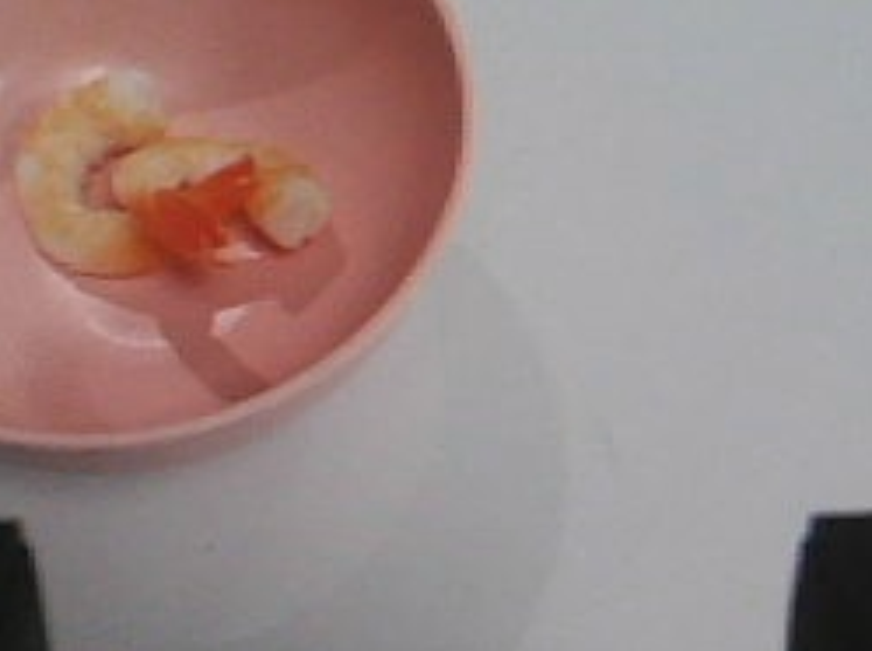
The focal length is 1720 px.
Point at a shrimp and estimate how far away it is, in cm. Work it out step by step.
Position in the image: (113, 113)
Endpoints: (91, 82), (91, 274)
Size in pixels = 274 − 82 = 192 px
Actual size ≈ 4.1 cm
Depth = focal length × actual size ÷ size in pixels = 1720 × 4.1 ÷ 192 = 36.7 cm
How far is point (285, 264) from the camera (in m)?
0.35
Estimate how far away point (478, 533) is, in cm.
33.5
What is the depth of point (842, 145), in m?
0.38
